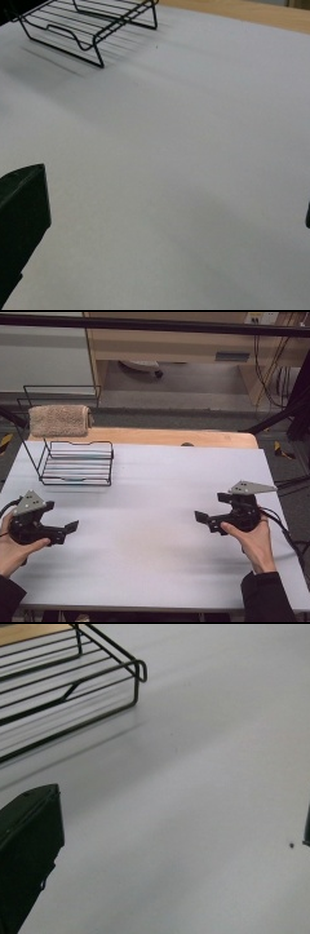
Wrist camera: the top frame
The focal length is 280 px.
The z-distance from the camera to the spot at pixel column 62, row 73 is 373 millimetres.
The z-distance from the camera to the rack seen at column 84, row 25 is 461 millimetres.
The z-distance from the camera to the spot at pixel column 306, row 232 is 185 millimetres.
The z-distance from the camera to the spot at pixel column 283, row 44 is 324 millimetres.
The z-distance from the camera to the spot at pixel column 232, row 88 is 291 millimetres.
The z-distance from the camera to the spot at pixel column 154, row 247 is 196 millimetres.
